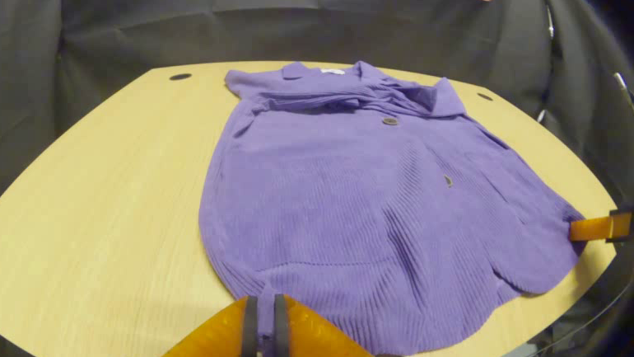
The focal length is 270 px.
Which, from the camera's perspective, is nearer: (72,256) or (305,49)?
(72,256)

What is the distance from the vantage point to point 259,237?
203 millimetres

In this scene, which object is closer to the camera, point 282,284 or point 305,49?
point 282,284

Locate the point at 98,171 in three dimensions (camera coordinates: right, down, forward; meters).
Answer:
(-0.270, -0.010, 0.246)

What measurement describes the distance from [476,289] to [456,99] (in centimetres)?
42.4

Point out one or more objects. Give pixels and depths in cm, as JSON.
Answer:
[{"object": "purple ribbed garment", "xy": [364, 192], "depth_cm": 25.6}, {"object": "wooden table", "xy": [100, 209], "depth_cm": 20.1}]

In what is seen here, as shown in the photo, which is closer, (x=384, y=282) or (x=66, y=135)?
(x=384, y=282)

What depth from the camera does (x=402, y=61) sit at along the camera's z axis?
0.755 m

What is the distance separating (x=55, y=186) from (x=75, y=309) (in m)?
0.209

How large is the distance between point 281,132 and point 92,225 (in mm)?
259

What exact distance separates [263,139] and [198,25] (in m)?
0.604

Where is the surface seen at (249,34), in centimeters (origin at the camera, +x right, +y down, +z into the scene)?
(-17.4, -48.0, 64.4)

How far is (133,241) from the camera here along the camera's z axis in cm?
17.9

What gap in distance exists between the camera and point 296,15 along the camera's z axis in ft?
2.038

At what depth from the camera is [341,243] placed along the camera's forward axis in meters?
0.203

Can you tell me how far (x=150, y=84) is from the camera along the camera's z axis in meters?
0.517

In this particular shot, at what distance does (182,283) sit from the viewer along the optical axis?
159mm

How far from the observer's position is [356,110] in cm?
40.8
